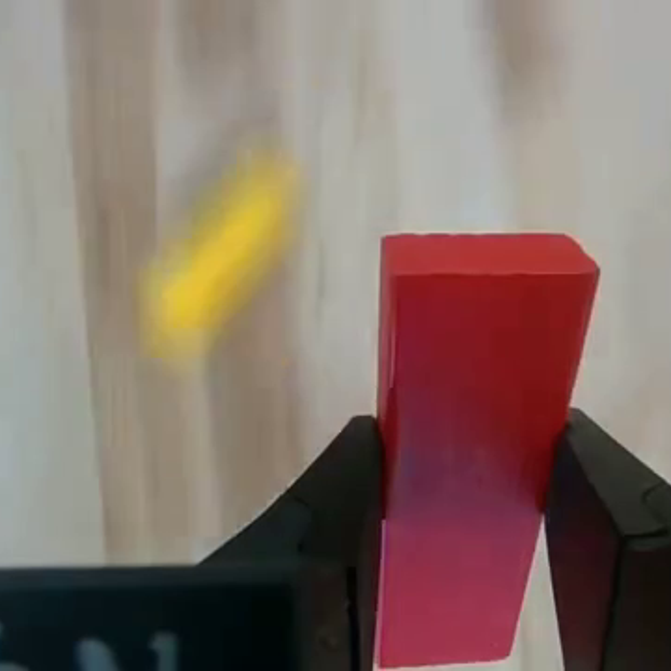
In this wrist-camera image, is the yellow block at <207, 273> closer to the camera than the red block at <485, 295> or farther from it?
Farther.

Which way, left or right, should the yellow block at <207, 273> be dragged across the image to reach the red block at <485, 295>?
Right.

